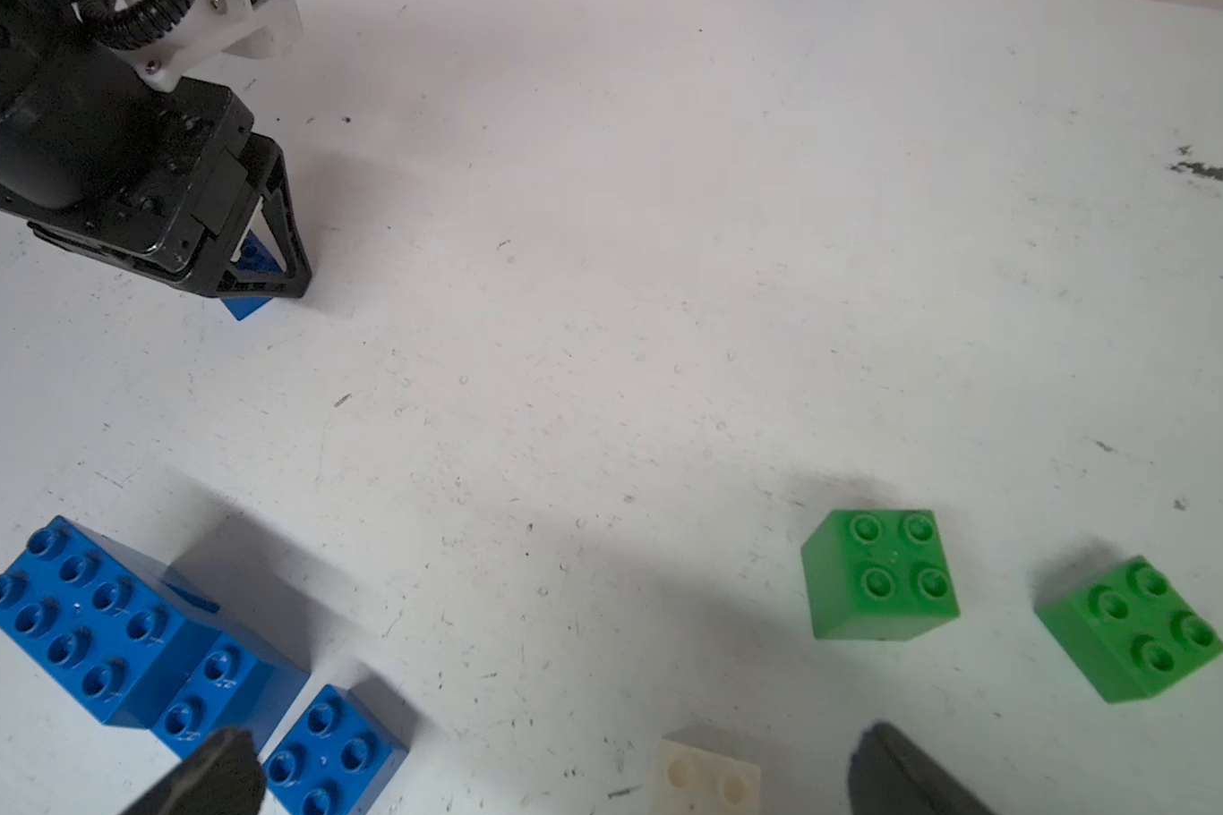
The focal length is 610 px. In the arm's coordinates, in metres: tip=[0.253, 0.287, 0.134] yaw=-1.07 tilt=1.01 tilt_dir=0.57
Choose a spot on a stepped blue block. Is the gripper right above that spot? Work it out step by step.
Stepped blue block: pixel (92, 616)
Spot straight below the gripper: (597, 783)
Gap right in the image ≈ -0.148 m
Gap up in the image ≈ 0.038 m
Image right, in the arm's axes = (cos(yaw), sin(yaw)) = (cos(-1.07), sin(-1.07)) = (0.480, -0.877)
Image up, in the arm's axes = (-sin(yaw), cos(yaw)) = (0.877, 0.480)
Move = gap right * image right + gap up * image up = -0.148 * (0.480, -0.877) + 0.038 * (0.877, 0.480) = (-0.038, 0.148) m
Target = tip + move = (0.253, 0.287) + (-0.038, 0.148) = (0.215, 0.435) m
Length of the move = sqrt((-0.038)^2 + 0.148^2) = 0.153 m
Lined up (within 0.02 m)? 0.153 >= 0.02, so no
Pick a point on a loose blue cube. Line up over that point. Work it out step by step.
Loose blue cube: pixel (334, 759)
Spot straight below the gripper: (597, 783)
Gap right in the image ≈ -0.083 m
Gap up in the image ≈ 0.004 m
Image right, in the arm's axes = (cos(yaw), sin(yaw)) = (cos(-1.07), sin(-1.07)) = (0.480, -0.877)
Image up, in the arm's axes = (-sin(yaw), cos(yaw)) = (0.877, 0.480)
Move = gap right * image right + gap up * image up = -0.083 * (0.480, -0.877) + 0.004 * (0.877, 0.480) = (-0.036, 0.075) m
Target = tip + move = (0.253, 0.287) + (-0.036, 0.075) = (0.217, 0.362) m
Length of the move = sqrt((-0.036)^2 + 0.075^2) = 0.083 m
Lined up before moving (within 0.02 m)? 0.083 >= 0.02, so no
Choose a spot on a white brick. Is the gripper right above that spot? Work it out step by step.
White brick: pixel (704, 808)
Spot straight below the gripper: (597, 783)
Gap right in the image ≈ 0.032 m
Gap up in the image ≈ -0.006 m
Image right, in the arm's axes = (cos(yaw), sin(yaw)) = (cos(-1.07), sin(-1.07)) = (0.480, -0.877)
Image up, in the arm's axes = (-sin(yaw), cos(yaw)) = (0.877, 0.480)
Move = gap right * image right + gap up * image up = 0.032 * (0.480, -0.877) + (-0.006) * (0.877, 0.480) = (0.010, -0.031) m
Target = tip + move = (0.253, 0.287) + (0.010, -0.031) = (0.263, 0.256) m
Length of the move = sqrt(0.010^2 + (-0.031)^2) = 0.033 m
Lined up (within 0.02 m)? 0.033 >= 0.02, so no
